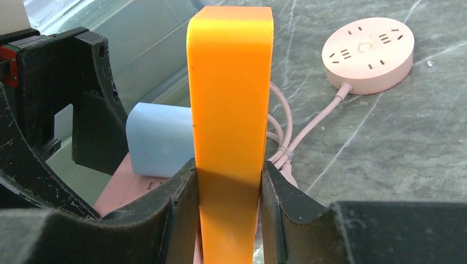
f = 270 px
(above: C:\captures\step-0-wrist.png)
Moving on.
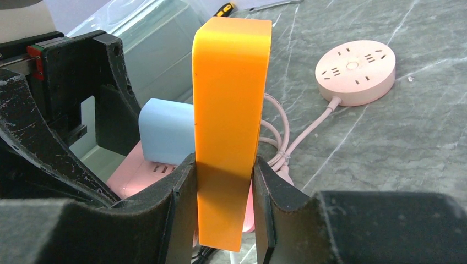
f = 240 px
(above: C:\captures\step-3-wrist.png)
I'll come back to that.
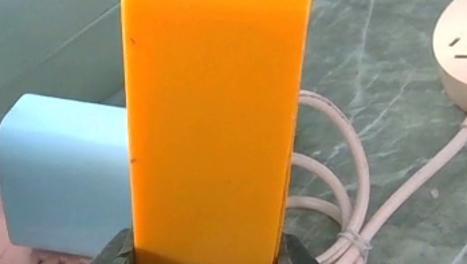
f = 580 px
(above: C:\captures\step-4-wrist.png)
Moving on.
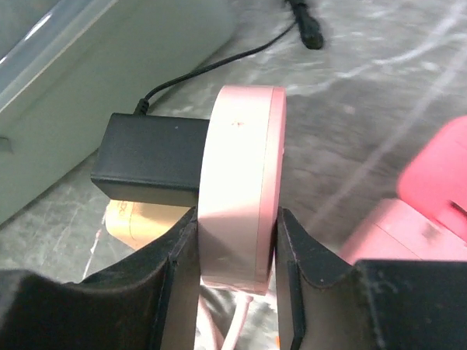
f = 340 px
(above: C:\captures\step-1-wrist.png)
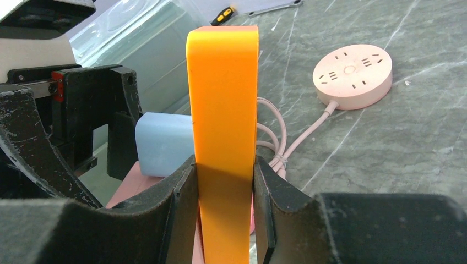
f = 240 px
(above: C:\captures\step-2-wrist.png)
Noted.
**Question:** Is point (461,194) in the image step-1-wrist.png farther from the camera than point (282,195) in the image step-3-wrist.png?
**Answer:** yes

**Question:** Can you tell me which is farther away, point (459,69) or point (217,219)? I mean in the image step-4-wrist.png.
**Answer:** point (459,69)

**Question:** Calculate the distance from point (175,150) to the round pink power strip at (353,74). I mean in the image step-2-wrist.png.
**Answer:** 27.5 centimeters

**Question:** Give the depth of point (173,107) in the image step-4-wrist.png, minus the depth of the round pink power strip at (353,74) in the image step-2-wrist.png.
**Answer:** -21.6 centimeters

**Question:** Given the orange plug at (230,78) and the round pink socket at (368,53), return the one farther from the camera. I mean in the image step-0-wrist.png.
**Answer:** the round pink socket

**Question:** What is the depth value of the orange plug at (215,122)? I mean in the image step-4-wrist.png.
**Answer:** 10.7 centimeters

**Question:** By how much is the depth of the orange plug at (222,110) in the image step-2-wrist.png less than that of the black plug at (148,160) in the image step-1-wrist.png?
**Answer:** 3.6 centimeters

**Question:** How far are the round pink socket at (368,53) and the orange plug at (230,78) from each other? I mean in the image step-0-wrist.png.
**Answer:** 27.0 centimeters

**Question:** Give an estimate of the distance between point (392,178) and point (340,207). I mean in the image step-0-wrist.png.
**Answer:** 25.5 centimeters

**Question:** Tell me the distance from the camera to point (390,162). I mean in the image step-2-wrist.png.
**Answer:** 26.4 centimeters

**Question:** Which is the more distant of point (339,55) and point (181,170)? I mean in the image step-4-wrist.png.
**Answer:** point (339,55)

